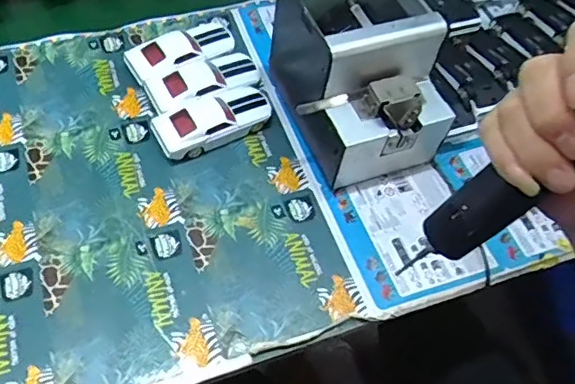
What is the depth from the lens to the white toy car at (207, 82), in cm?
61.0
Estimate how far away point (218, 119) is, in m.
0.565
